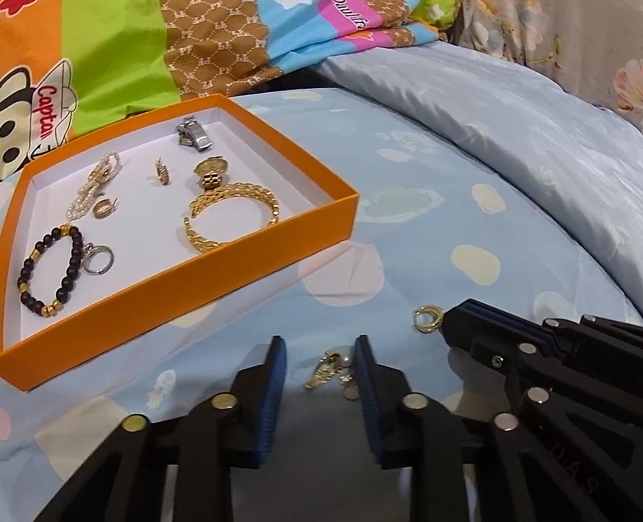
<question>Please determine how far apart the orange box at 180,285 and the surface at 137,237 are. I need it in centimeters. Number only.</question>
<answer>7.3</answer>
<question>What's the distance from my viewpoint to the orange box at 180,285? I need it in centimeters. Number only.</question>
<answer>11.7</answer>
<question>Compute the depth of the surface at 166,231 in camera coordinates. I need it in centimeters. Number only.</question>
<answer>16.6</answer>
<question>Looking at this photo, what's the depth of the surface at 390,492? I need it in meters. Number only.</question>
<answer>0.089</answer>
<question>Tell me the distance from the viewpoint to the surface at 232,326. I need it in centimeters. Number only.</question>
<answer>13.0</answer>
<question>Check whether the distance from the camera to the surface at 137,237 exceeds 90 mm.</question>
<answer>Yes</answer>
